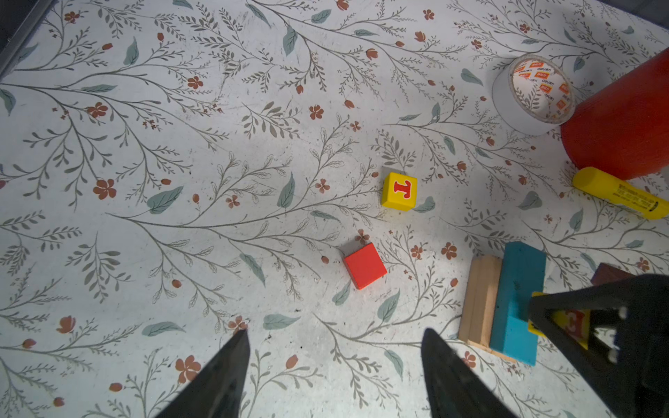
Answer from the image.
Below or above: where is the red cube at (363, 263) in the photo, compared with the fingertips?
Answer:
Above.
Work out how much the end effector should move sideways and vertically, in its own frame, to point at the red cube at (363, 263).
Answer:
Right 2.8cm, then down 5.0cm.
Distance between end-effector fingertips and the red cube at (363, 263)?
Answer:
About 12.3cm.
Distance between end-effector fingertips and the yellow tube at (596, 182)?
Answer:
About 35.0cm.
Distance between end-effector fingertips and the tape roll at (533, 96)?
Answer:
About 39.1cm.
